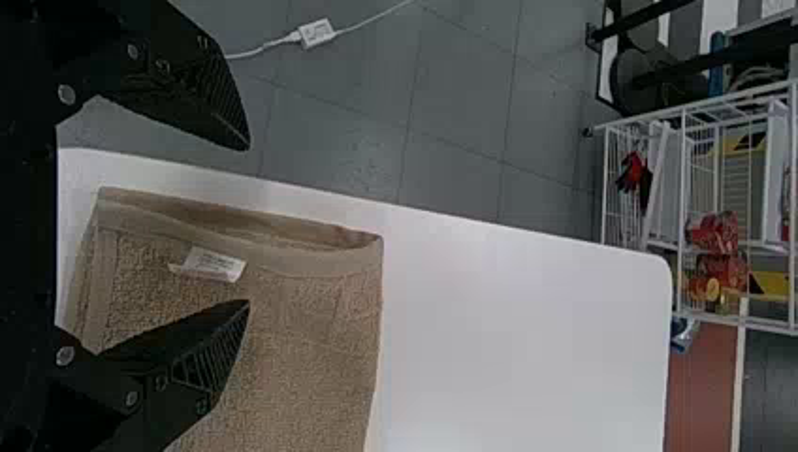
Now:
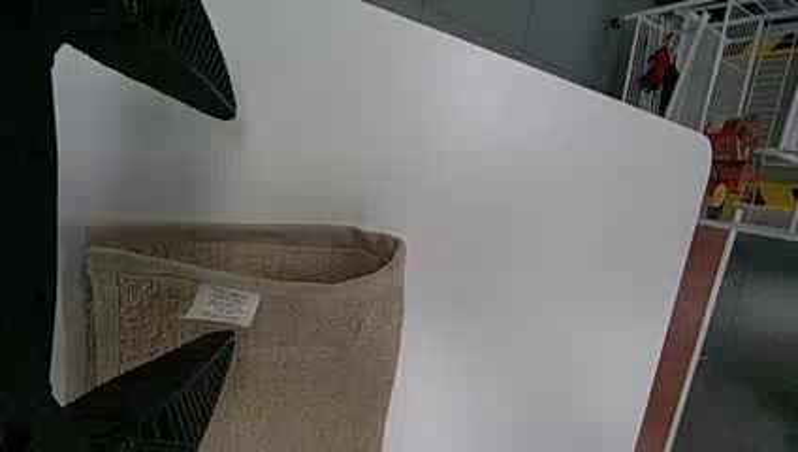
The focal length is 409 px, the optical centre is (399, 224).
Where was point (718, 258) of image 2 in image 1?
[732, 350]
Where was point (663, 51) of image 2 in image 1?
[633, 156]
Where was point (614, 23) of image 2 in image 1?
[585, 133]
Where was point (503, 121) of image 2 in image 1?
[456, 270]
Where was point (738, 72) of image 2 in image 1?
[706, 172]
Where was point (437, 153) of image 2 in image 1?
[394, 307]
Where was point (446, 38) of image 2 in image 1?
[397, 207]
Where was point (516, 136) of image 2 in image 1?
[470, 282]
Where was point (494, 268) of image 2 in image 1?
[460, 410]
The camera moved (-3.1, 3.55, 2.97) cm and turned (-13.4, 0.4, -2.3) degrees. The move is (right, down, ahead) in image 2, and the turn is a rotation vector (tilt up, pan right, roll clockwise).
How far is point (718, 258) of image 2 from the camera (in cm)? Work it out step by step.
In image 1: (732, 350)
Lens distortion: small
With the camera's turn undone = (732, 350) rotated by (13.4, -0.4, 2.3) degrees = (709, 263)
Parallax in x = 709 - 718 = -9 px, too small to triangulate
Estimated depth ≈ 249.3 cm
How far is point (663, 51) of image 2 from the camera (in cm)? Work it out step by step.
In image 1: (633, 156)
Lens distortion: small
With the camera's turn undone = (633, 156) rotated by (13.4, -0.4, 2.3) degrees = (649, 63)
Parallax in x = 649 - 663 = -14 px
Pixels from centre = 649 - 399 = 250 px
Depth = (focal length × move right - pixels from centre × move ahead) / parallax = (409 × (-3.1) - 250 × 2.97) / (-14) = (-1267.9 - 742.5) / (-14) = -2010.4 / (-14) = 143.6 cm
